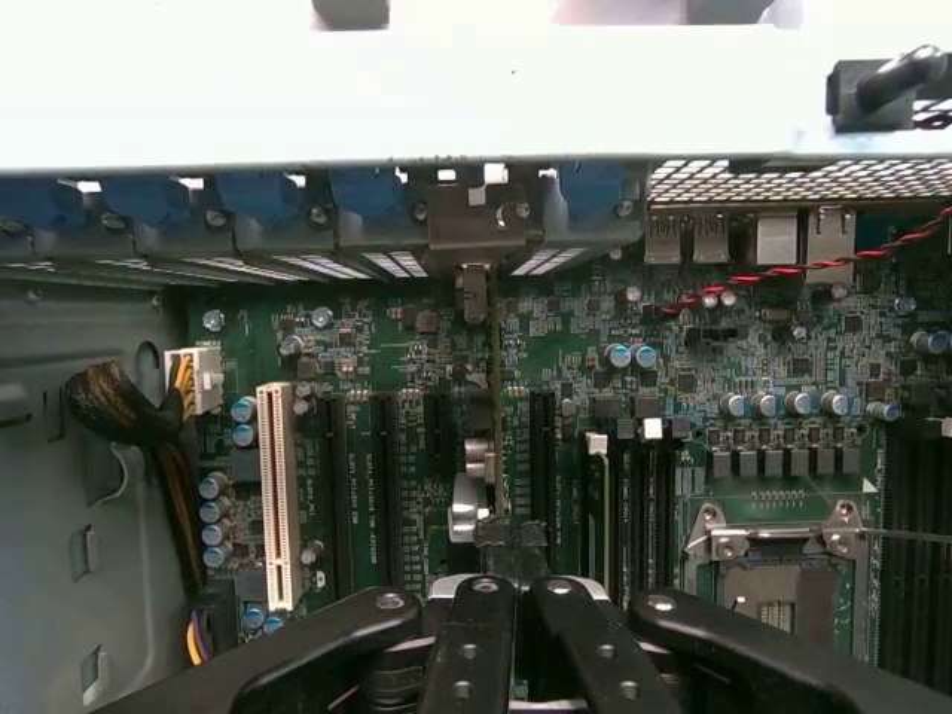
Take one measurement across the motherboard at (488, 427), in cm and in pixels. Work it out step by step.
Real size ~ 27.8 cm
Edges: (200, 417), (885, 441)
Size in pixels = sqrt((885 - 200)**2 + (441 - 417)**2) = 685 px
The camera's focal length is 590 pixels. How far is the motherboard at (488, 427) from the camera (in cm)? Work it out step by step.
Distance from the camera = focal length * real size / size in pixels = 590 * 27.8 / 685 = 23.9 cm
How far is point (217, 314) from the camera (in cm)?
22.7
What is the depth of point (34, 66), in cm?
7.5
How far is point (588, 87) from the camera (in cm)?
7.7
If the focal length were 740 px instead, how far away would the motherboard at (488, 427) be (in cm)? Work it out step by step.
Distance from the camera = focal length * real size / size in pixels = 740 * 27.8 / 685 = 30.0 cm
